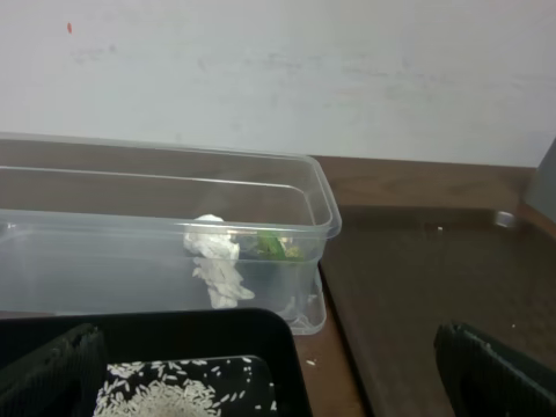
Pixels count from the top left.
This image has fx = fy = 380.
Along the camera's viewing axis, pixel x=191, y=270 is 10.5 inches out.
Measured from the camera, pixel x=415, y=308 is 13.4 inches away.
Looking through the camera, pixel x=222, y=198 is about 14.8 inches away.
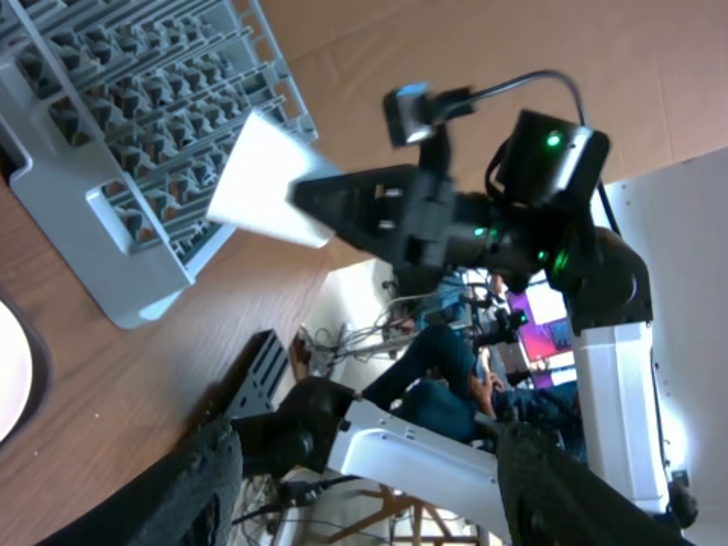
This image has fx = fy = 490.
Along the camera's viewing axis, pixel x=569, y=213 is 14.5 inches out.
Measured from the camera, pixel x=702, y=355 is 145.7 inches away.
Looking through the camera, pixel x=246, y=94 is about 31.5 inches away.
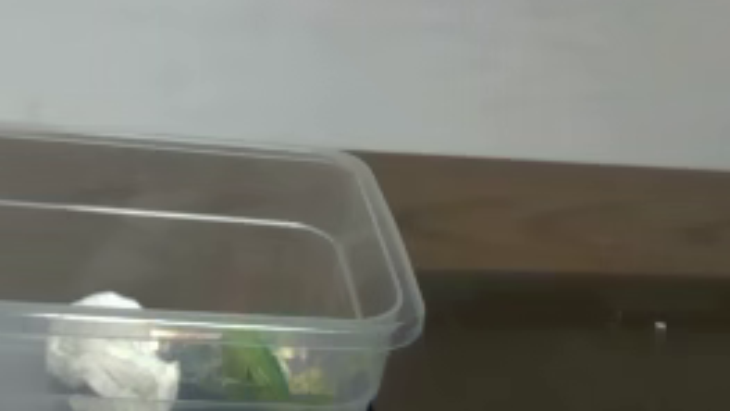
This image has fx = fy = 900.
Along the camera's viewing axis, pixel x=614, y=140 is 26.4 inches out.
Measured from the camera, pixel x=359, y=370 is 10.4 inches away.
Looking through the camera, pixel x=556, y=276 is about 19.1 inches away.
